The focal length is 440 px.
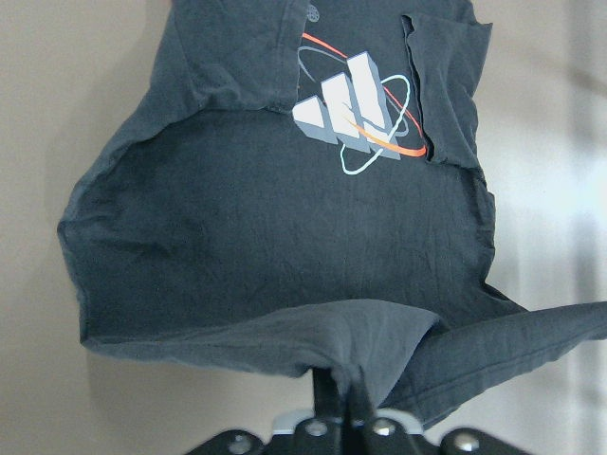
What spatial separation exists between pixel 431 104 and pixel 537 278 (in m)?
0.279

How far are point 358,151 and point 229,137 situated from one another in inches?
6.24

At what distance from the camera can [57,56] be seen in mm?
288

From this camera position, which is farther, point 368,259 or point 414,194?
point 414,194

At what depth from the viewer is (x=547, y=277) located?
2.057 feet

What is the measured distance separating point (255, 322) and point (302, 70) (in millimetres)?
277

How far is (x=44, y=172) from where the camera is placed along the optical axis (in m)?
0.278

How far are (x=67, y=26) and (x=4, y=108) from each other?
0.071 metres

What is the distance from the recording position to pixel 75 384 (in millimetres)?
281

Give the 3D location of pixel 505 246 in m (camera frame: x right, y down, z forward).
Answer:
(0.253, 0.021, 0.553)

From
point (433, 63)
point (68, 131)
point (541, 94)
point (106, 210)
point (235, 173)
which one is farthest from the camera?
point (541, 94)

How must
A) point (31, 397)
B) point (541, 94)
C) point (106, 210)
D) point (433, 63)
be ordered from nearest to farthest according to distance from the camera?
point (31, 397)
point (106, 210)
point (433, 63)
point (541, 94)

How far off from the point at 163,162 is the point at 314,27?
22.0 centimetres

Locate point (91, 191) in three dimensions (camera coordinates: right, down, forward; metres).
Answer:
(-0.149, -0.028, 0.310)

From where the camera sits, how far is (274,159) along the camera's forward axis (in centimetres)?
43.1

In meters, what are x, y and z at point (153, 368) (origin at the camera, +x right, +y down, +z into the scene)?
(-0.104, 0.096, 0.305)

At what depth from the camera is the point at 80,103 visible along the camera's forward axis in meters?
0.293

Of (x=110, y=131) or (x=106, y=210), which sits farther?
(x=106, y=210)

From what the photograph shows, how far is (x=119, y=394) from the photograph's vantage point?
29.4 centimetres

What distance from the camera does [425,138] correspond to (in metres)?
0.580

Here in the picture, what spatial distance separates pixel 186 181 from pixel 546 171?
539 mm

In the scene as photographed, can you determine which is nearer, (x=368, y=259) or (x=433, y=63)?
(x=368, y=259)

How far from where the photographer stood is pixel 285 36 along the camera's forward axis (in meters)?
0.413
